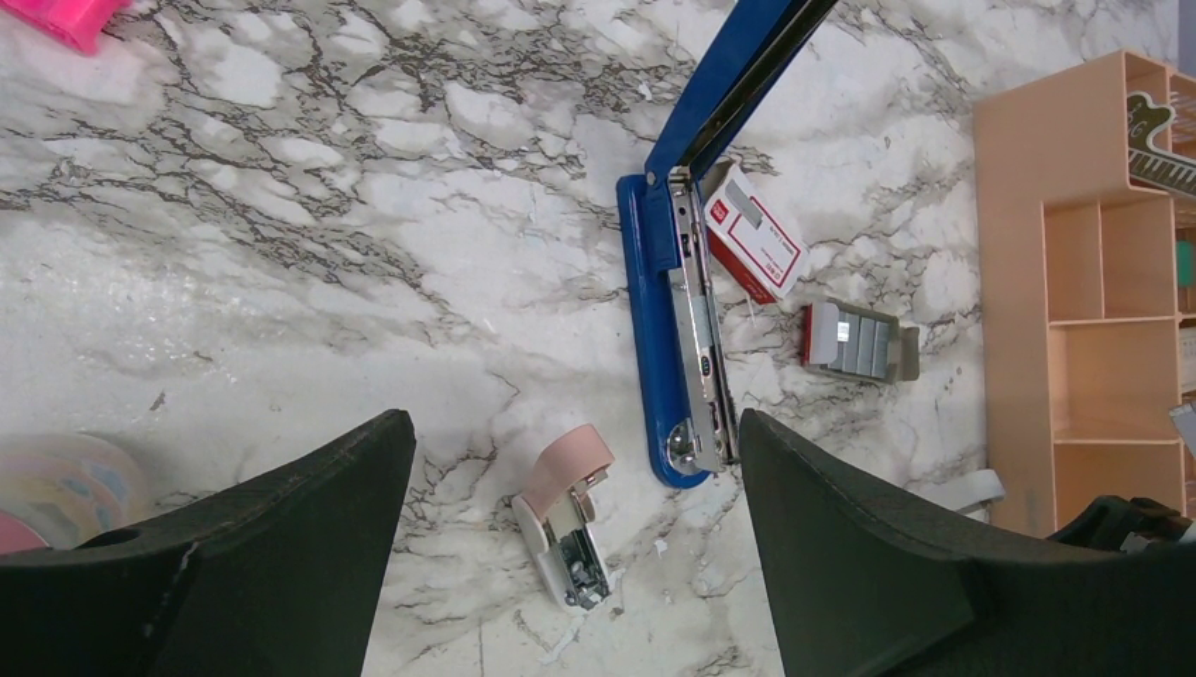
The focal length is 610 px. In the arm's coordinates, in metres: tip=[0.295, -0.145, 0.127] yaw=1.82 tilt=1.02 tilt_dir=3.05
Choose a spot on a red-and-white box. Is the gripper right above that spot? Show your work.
Red-and-white box: at (758, 247)
Where the gripper would land: (446, 407)
Error right in the image ≈ 0.152 m
Error up in the image ≈ 0.079 m
Image right, in the arm's axes = (cos(yaw), sin(yaw)) = (cos(1.82), sin(1.82)) = (-0.247, 0.969)
Image up, in the arm's axes = (-sin(yaw), cos(yaw)) = (-0.969, -0.247)
Move = error right × image right + error up × image up = 0.152 × (-0.247, 0.969) + 0.079 × (-0.969, -0.247) = (-0.114, 0.128) m
Goal = tip + move = (0.295, -0.145) + (-0.114, 0.128) = (0.181, -0.017) m
Length of the move = √((-0.114)² + 0.128²) = 0.171 m
Lined up (within 0.02 m)? 0.171 ≥ 0.02, so no
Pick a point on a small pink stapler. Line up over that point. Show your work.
Small pink stapler: at (562, 466)
Where the gripper would land: (446, 407)
Error right in the image ≈ 0.021 m
Error up in the image ≈ -0.018 m
Image right, in the arm's axes = (cos(yaw), sin(yaw)) = (cos(1.82), sin(1.82)) = (-0.247, 0.969)
Image up, in the arm's axes = (-sin(yaw), cos(yaw)) = (-0.969, -0.247)
Move = error right × image right + error up × image up = 0.021 × (-0.247, 0.969) + (-0.018) × (-0.969, -0.247) = (0.012, 0.025) m
Goal = tip + move = (0.295, -0.145) + (0.012, 0.025) = (0.307, -0.120) m
Length of the move = √(0.012² + 0.025²) = 0.028 m
Lined up already (within 0.02 m)? 0.028 ≥ 0.02, so no
